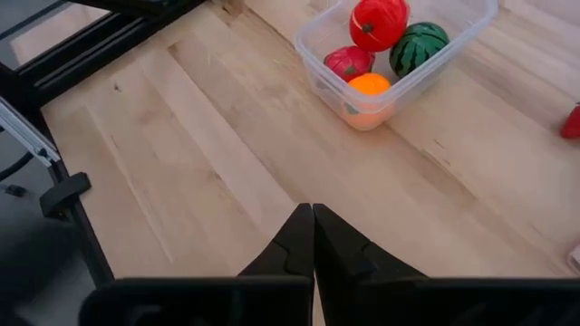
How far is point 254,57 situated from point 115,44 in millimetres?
218

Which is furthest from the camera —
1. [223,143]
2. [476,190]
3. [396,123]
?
[223,143]

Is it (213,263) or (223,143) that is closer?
(213,263)

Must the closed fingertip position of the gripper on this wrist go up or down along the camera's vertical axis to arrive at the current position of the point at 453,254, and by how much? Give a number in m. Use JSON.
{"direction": "down", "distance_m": 0.063}

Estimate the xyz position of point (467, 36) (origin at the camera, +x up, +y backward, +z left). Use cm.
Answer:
(11.7, -26.4, -16.3)

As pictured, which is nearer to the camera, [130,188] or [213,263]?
[213,263]

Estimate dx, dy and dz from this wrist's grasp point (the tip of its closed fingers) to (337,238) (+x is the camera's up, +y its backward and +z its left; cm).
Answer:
(-0.1, 3.2, -0.2)

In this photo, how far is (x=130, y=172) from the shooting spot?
1.173 ft

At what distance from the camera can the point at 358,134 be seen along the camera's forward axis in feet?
1.09

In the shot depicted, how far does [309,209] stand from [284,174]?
227 millimetres

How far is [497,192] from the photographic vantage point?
0.932ft

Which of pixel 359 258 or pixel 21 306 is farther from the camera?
pixel 21 306

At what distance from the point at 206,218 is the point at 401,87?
0.23 m

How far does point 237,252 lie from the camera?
0.979ft

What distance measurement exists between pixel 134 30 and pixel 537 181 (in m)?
0.55

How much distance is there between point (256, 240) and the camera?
301 mm

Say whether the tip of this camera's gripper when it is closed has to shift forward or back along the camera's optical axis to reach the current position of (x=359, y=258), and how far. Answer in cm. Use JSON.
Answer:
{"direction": "back", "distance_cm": 4.3}

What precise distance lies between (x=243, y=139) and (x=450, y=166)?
23.0 cm

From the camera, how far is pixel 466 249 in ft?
0.88

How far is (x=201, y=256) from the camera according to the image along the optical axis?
302 mm

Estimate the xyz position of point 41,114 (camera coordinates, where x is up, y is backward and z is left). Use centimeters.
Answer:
(7.4, -41.9, 35.7)

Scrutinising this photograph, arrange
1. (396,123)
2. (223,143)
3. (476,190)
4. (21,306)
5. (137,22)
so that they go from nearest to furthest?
(476,190)
(396,123)
(223,143)
(137,22)
(21,306)

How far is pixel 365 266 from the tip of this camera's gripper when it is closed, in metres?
0.05

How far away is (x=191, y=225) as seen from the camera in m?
0.32

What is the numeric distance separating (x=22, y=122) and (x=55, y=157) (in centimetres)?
5.5

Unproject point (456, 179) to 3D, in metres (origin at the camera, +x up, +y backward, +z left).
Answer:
(-0.014, -0.295, -0.170)

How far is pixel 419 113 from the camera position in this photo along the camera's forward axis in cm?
33.2
